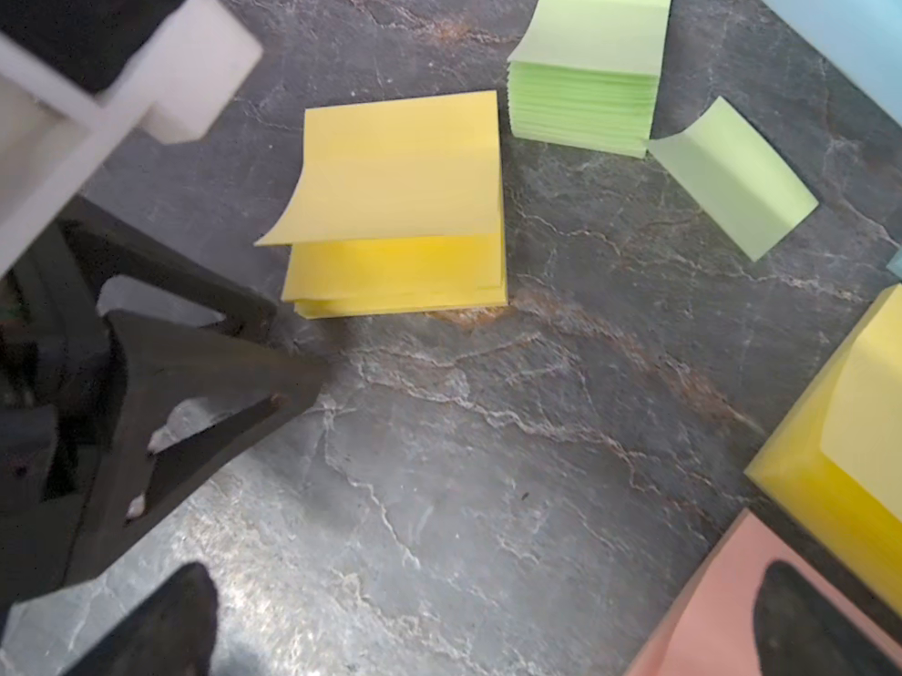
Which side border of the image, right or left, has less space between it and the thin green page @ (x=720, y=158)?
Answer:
right
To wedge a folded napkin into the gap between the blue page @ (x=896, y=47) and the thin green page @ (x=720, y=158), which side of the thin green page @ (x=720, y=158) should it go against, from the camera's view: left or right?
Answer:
right
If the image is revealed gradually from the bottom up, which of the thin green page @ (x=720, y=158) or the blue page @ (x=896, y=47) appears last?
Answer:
the blue page
